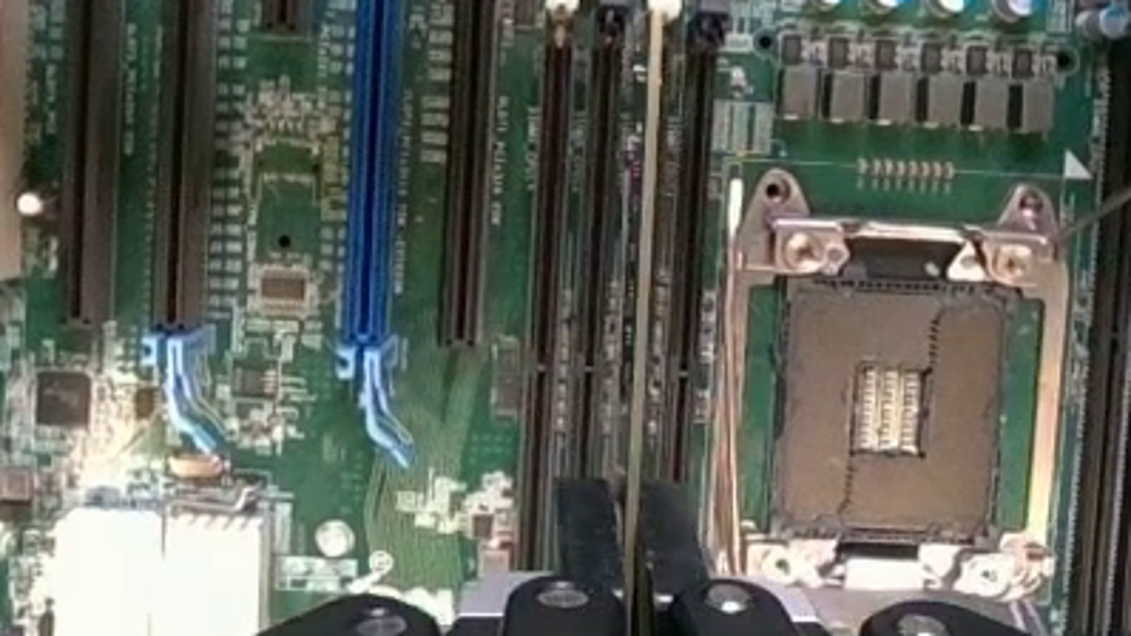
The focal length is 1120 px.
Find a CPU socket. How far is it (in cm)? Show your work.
Location: (888, 398)
Endpoints: (724, 365), (1062, 385)
Size in the image = sqrt((1062 - 724)**2 + (385 - 365)**2) = 339 px
True size ~ 7.5 cm
Distance from the camera = focal length * true size / size in the image = 1120 * 7.5 / 339 = 24.8 cm
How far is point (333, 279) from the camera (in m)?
0.245
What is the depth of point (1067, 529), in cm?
24.9
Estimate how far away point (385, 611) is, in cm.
10.5
